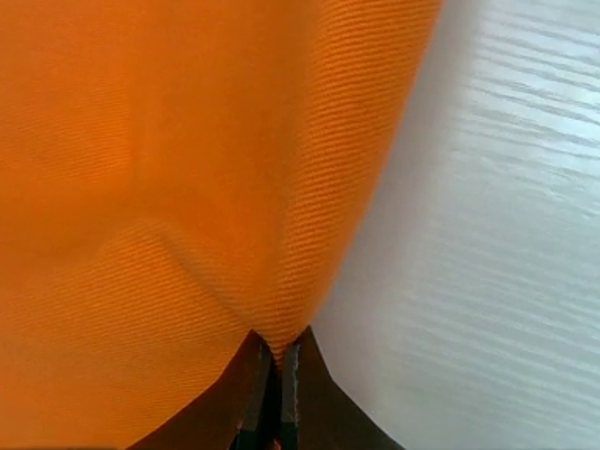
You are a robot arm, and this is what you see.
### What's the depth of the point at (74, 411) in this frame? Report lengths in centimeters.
18.6

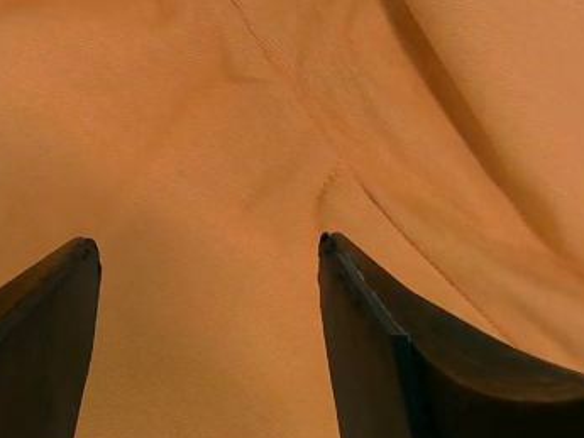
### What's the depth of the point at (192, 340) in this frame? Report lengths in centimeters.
25.5

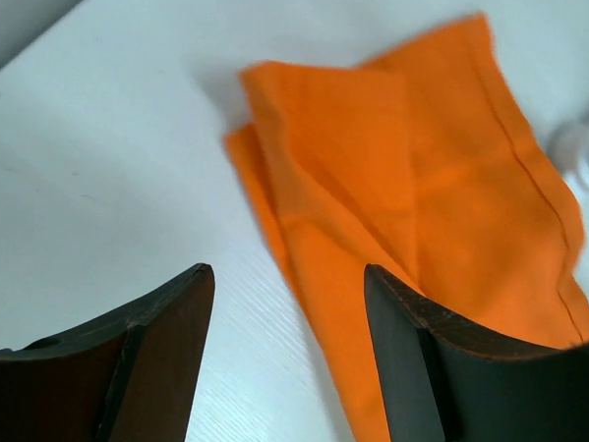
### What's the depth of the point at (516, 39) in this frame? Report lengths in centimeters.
31.3

